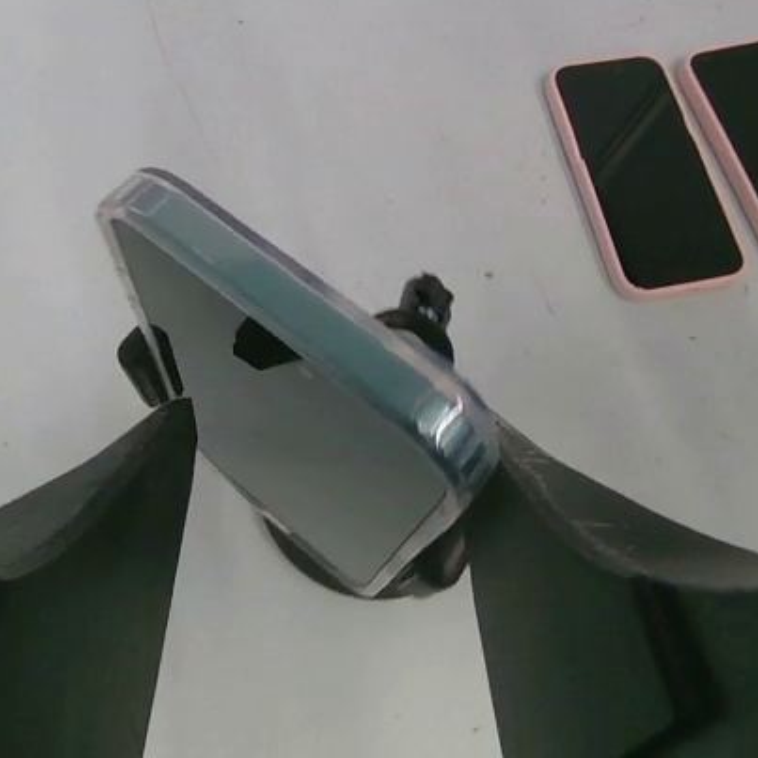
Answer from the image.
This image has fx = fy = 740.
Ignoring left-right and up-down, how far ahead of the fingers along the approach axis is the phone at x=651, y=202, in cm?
approximately 22.3 centimetres

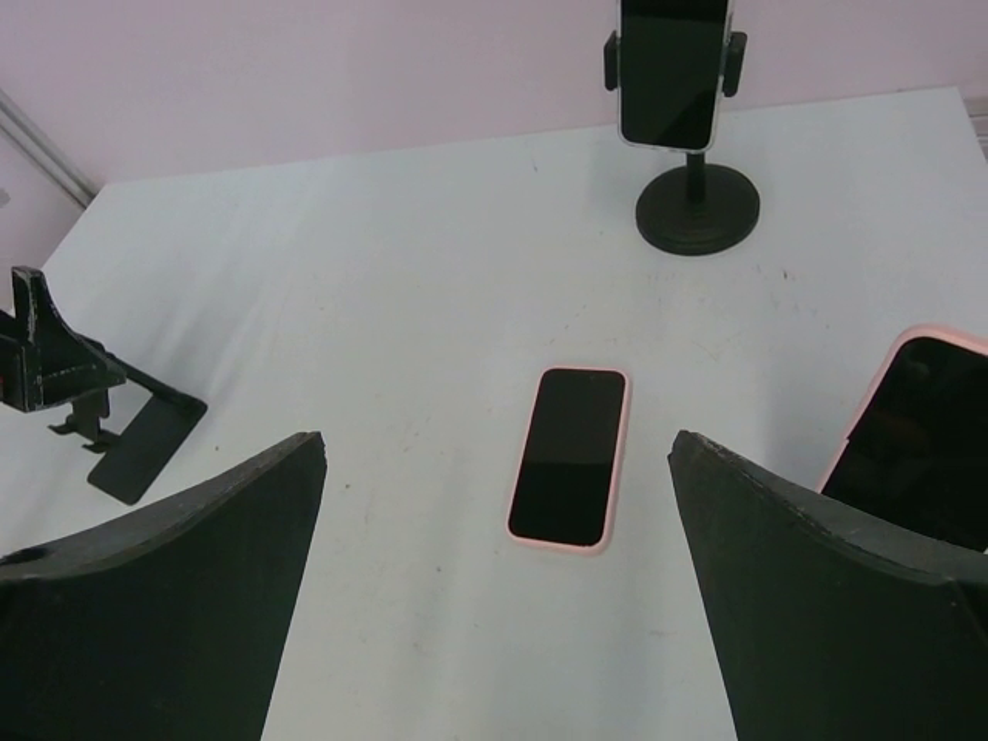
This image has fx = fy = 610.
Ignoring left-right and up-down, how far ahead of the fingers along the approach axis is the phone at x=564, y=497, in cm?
approximately 12.6 centimetres

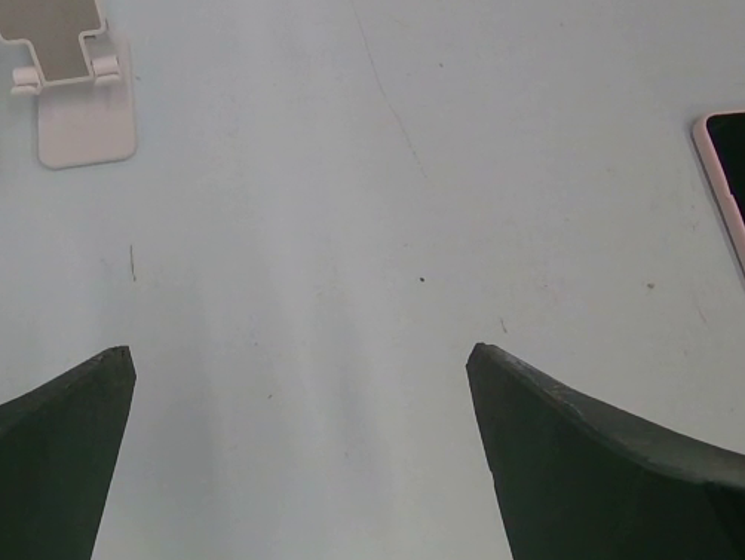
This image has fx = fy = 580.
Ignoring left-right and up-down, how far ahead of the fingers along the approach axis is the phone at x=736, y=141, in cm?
approximately 25.6 centimetres

